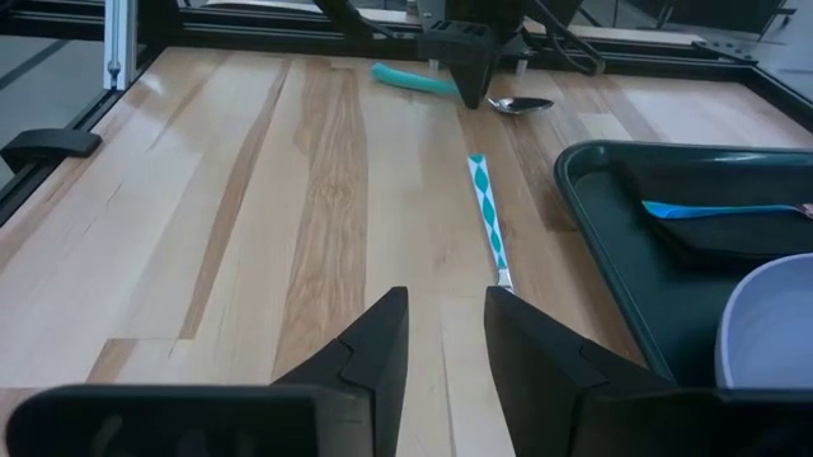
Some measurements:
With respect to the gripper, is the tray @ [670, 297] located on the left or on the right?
right

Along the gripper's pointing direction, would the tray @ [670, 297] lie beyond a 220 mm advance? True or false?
False

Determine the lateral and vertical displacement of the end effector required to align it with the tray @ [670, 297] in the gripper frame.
156 mm to the right; 76 mm down

